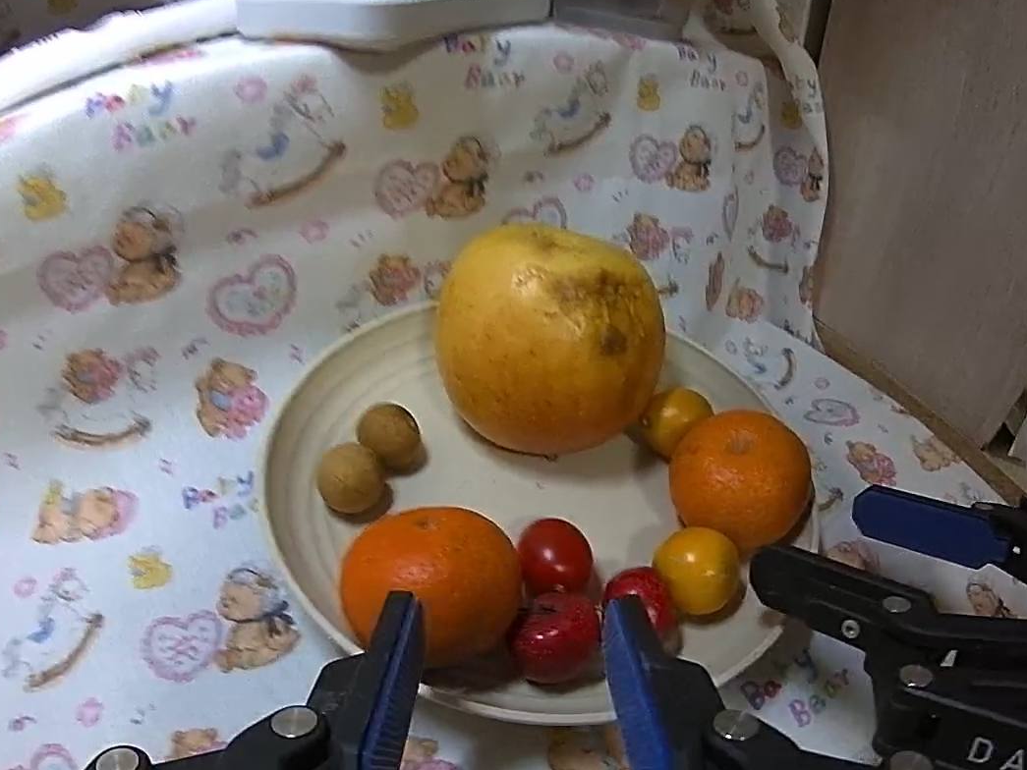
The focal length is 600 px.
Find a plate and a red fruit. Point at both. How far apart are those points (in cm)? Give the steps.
Plate: at (611, 491), depth ≈ 22.1 cm
Red fruit: at (557, 632), depth ≈ 15.4 cm
Gap in the image plane ≈ 4.2 cm
Depth gap = 22.1 - 15.4 = 6.7 cm
Total distance = √(gap in the image plane² + depth gap²) = √(4.2² + 6.7²) = 7.9 cm
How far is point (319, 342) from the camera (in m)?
0.243
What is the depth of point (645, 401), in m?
0.212
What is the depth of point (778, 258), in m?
0.355
